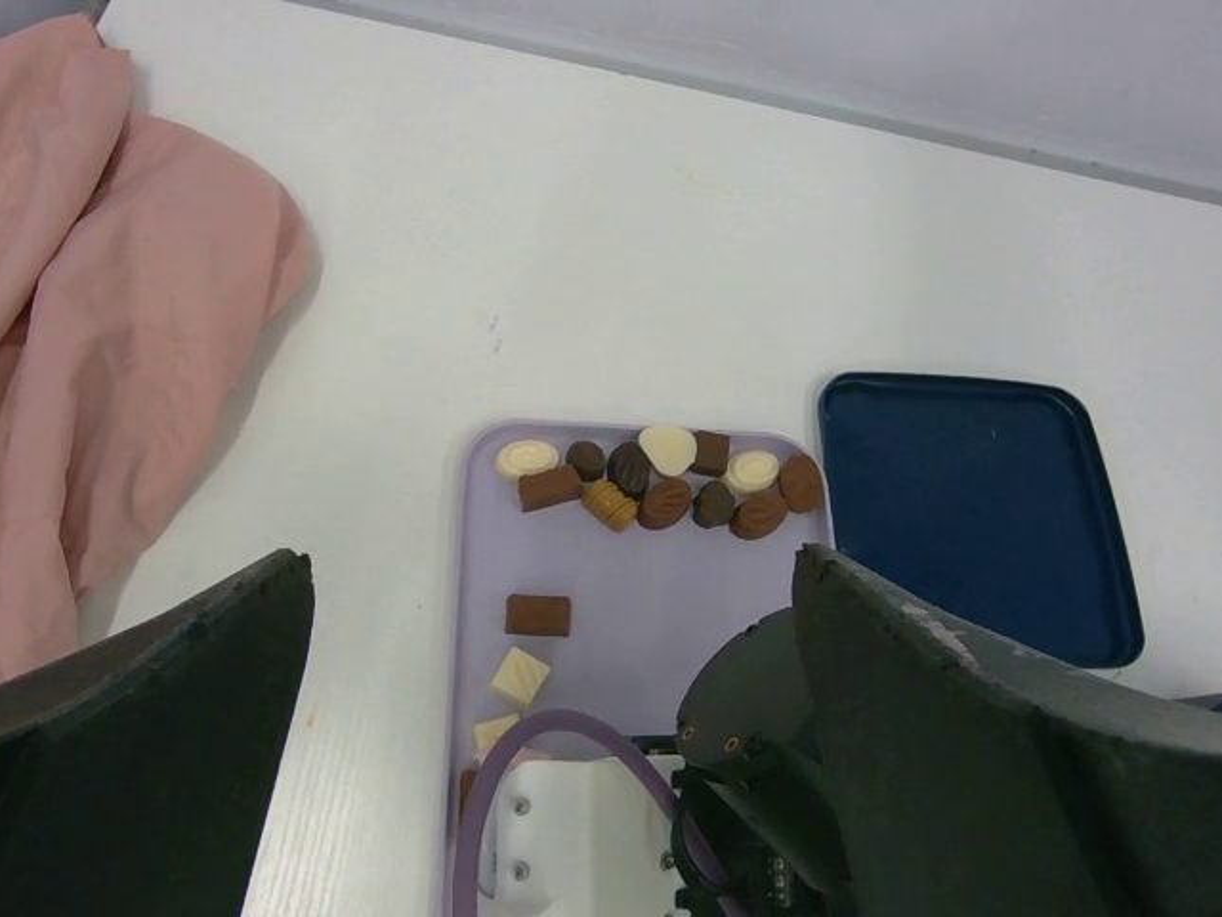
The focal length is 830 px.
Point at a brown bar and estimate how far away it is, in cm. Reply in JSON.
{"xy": [539, 612], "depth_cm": 45.0}
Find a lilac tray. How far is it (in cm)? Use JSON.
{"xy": [674, 587], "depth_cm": 47.6}
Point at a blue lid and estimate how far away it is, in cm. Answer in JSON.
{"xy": [972, 505], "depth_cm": 51.6}
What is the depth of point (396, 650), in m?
0.446
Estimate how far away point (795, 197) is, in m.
0.596
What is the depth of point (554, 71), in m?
0.616
